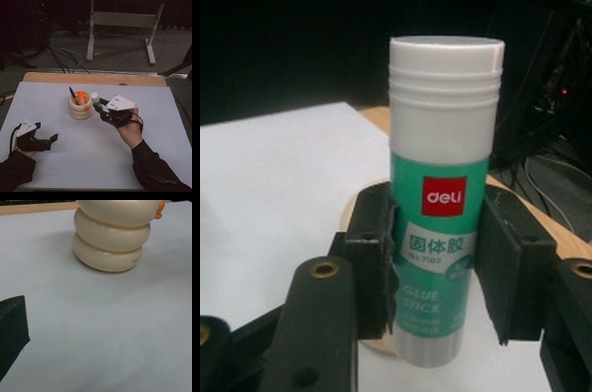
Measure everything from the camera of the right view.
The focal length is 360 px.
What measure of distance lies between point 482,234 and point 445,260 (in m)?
0.012

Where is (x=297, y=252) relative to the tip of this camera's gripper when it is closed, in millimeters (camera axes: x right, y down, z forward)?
(-99, 45, 210)

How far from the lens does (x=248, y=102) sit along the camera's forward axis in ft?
3.892

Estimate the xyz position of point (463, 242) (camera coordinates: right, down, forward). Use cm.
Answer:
(1.7, 1.2, 9.1)

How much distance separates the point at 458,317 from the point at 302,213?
28.2 cm

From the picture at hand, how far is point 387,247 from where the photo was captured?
77 millimetres

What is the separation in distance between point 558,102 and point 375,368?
1.878m

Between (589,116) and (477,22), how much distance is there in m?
0.794

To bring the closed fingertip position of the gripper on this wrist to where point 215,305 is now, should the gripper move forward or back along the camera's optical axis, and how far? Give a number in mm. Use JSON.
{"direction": "forward", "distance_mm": 155}

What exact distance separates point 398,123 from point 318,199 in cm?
31.3

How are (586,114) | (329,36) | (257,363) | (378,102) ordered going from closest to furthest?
(257,363) → (329,36) → (378,102) → (586,114)

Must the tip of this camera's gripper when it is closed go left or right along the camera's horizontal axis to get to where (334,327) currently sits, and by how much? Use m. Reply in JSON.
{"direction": "left", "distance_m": 0.019}

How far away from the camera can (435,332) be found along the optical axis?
10.0cm

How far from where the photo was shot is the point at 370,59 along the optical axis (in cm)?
143.5

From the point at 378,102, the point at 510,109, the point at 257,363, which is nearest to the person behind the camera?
the point at 257,363

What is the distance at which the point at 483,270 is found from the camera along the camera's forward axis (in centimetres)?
9.1

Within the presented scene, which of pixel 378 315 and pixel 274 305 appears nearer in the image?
pixel 378 315

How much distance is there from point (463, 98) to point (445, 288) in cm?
4.9

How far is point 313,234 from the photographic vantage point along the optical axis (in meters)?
0.342

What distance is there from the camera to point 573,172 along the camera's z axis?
6.039ft

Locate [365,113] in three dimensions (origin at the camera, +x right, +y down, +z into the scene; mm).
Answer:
(-50, -138, 594)

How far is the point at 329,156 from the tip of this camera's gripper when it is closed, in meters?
0.354

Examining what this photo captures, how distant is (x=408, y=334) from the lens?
104 millimetres

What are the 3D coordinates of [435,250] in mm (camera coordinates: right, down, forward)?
(10, 14, 90)

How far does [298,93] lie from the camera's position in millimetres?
1304

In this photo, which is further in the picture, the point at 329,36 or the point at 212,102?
the point at 329,36
